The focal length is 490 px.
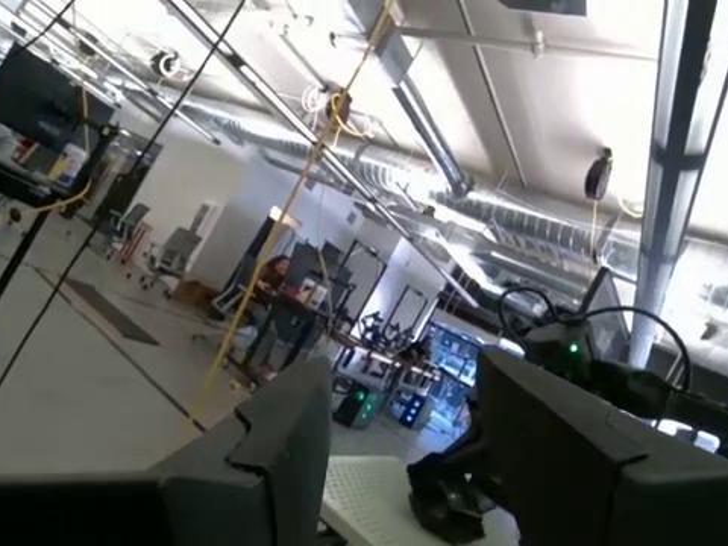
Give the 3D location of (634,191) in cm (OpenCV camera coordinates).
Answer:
(203.4, -60.9, 371.8)

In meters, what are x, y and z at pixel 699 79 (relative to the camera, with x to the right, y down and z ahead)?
(1.102, -0.634, 1.625)

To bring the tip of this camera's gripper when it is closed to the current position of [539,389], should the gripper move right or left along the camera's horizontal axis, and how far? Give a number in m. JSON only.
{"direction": "right", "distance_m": 0.021}

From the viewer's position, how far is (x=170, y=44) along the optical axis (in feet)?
16.555

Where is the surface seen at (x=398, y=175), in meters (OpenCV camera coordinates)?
(0.345, -0.993, 5.021)

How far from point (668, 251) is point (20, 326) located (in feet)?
12.977

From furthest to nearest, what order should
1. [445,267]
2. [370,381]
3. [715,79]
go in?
[445,267]
[370,381]
[715,79]

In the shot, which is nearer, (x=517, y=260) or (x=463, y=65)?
(x=463, y=65)

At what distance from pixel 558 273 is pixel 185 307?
13.395 ft

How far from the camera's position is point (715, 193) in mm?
3313

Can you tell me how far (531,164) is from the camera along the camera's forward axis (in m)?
4.110

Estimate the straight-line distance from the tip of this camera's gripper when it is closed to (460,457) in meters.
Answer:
0.515

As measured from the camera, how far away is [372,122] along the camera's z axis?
4775mm

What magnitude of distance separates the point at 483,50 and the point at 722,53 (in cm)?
187.1

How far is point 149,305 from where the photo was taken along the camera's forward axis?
214.12 inches

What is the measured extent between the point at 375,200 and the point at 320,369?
551.7 centimetres

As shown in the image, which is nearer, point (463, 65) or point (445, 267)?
point (463, 65)

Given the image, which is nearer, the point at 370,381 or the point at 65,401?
the point at 65,401

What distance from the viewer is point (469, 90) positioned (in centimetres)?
363.6

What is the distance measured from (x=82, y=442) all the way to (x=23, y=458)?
1.143ft

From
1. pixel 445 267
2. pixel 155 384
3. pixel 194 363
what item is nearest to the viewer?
pixel 155 384

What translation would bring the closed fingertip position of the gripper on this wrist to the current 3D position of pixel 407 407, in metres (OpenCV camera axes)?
(0.426, 1.330, 4.828)

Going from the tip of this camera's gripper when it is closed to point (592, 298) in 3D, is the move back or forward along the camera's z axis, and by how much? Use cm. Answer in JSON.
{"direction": "forward", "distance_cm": 99.6}

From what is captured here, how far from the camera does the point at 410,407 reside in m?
4.938

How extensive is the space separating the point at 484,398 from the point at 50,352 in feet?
11.605

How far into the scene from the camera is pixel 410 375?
16.244 ft

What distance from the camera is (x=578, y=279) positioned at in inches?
198.31
